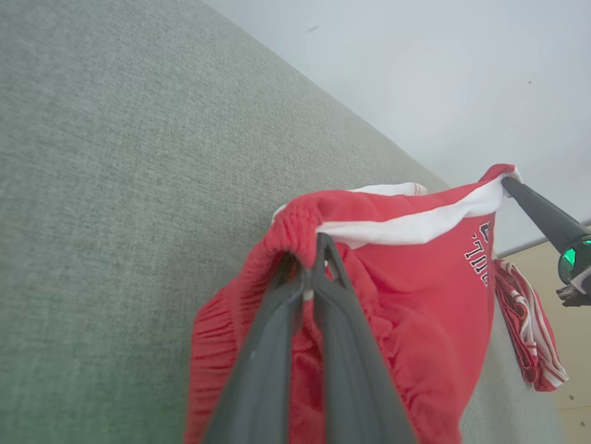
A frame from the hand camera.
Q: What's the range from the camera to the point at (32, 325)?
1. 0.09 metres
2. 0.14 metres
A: 1. 0.09 metres
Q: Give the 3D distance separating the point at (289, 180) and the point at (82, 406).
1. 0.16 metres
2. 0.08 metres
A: 1. 0.16 metres
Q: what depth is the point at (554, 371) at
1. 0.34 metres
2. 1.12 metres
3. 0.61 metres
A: 1. 0.34 metres
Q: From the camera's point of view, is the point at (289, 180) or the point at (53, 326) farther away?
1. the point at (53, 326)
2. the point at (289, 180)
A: 2. the point at (289, 180)
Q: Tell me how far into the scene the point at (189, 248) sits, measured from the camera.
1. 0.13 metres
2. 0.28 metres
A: 1. 0.13 metres
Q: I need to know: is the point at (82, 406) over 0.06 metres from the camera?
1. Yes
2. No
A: 1. Yes
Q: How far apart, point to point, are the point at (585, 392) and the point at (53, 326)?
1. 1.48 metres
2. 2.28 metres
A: 1. 1.48 metres
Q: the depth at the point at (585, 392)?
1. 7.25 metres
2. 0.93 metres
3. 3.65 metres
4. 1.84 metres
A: 2. 0.93 metres
